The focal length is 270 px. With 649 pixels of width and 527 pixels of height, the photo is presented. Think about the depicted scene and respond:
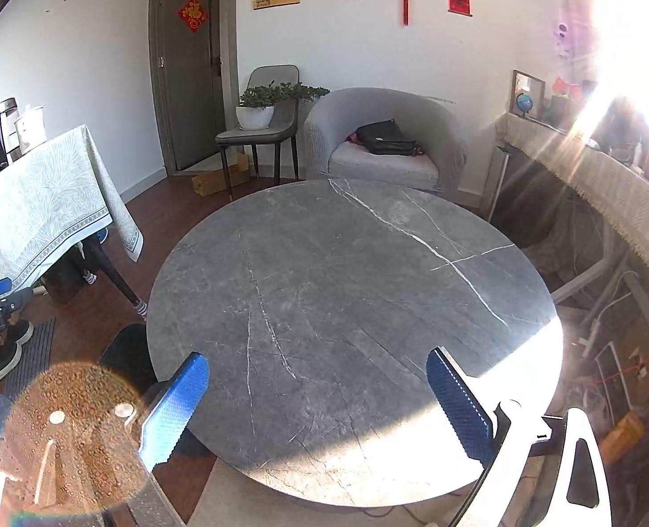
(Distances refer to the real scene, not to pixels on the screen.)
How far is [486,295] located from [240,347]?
25.4cm

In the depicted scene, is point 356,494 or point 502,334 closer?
point 356,494

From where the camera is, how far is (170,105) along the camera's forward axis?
1.83 metres

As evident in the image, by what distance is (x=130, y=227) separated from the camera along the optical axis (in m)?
0.62

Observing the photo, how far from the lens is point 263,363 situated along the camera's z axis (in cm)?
19.8

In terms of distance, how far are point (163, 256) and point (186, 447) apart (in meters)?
0.94

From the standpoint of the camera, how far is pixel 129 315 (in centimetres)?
86.2

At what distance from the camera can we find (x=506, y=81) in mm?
1086

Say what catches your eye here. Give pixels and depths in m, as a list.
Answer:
- round table [344, 310]: 0.245 m

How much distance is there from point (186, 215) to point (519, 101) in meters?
2.13

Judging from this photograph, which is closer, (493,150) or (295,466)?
(295,466)

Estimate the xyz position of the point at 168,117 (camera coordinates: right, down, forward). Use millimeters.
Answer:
(-1353, -1301, 1862)

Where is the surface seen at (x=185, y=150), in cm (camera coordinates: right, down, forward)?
(-131.1, -108.7, 219.1)

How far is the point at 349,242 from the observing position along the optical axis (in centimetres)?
33.0

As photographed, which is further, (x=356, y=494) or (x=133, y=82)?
(x=133, y=82)

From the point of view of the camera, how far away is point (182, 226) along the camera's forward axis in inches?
54.53

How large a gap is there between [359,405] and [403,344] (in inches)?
2.64

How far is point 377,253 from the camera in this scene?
31.4 centimetres
